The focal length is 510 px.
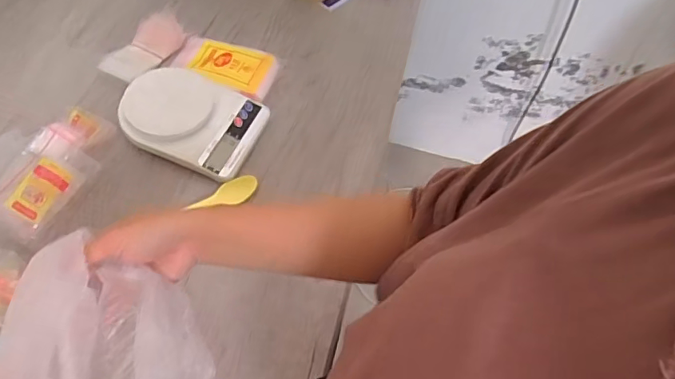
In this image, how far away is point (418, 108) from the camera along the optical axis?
1.394m

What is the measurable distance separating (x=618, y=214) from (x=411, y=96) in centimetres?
116.6

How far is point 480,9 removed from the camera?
106.2cm

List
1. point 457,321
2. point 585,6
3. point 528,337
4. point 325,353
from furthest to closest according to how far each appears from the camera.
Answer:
point 585,6 → point 325,353 → point 457,321 → point 528,337

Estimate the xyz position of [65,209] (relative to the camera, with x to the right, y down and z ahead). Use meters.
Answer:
(-0.317, 0.023, 0.563)

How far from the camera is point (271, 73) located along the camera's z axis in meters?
0.697

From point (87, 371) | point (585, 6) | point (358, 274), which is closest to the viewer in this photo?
point (87, 371)

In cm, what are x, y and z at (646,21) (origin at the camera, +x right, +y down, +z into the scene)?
(60.8, -33.7, 106.5)

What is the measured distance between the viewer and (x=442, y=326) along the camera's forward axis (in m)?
0.252

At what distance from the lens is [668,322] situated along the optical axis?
19.3 cm

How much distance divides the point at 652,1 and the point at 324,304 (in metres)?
0.913

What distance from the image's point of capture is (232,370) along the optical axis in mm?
502

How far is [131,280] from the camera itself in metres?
0.379

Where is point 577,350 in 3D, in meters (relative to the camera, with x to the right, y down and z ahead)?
(0.091, 0.062, 0.209)

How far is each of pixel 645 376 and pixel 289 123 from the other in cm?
55.7

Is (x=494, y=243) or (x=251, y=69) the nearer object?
(x=494, y=243)

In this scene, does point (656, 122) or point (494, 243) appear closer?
point (656, 122)

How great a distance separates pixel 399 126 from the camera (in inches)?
57.39

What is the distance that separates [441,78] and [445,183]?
966mm

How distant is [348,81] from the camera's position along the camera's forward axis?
0.720 meters

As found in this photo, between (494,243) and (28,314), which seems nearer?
(494,243)

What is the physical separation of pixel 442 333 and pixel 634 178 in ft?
0.350
